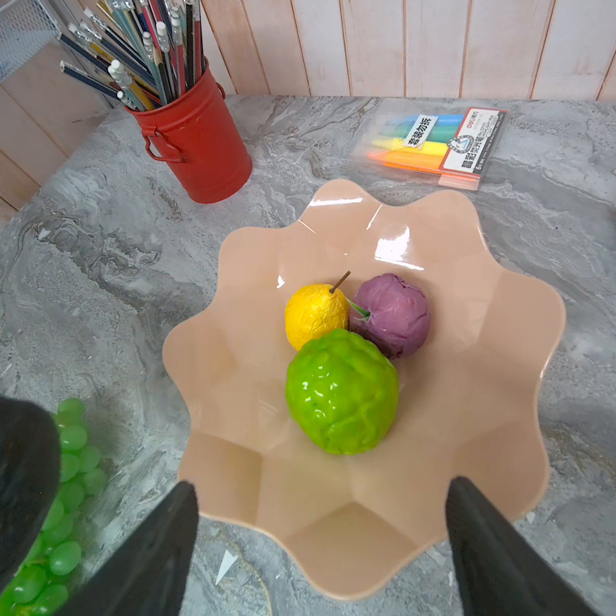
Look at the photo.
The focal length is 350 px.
the fruit bowl at pixel column 515, row 330 distance from fingertips:
17cm
